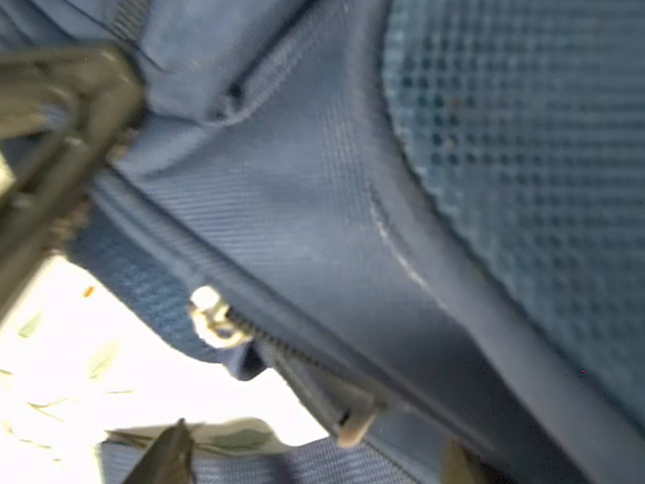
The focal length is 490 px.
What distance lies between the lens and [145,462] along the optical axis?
8.5cm

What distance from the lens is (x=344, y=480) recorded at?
0.205 metres

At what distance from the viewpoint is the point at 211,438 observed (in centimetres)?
22.5

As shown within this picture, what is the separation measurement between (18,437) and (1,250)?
0.671 feet

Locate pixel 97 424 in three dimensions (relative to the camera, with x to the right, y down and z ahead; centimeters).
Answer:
(-10.4, 7.7, 24.0)

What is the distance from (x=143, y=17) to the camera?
0.098 metres

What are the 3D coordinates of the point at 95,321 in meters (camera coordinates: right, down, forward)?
(-0.109, 0.034, 0.244)

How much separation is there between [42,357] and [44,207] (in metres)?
0.189

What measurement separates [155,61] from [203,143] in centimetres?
1.9

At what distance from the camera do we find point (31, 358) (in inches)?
9.92

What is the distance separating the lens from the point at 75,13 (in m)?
0.104

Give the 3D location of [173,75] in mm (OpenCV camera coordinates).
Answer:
(-30, -32, 96)

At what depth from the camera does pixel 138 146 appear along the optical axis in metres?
0.103

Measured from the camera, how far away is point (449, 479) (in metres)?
0.098

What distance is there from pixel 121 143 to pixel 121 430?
0.579ft

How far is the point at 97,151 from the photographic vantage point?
9.5 cm
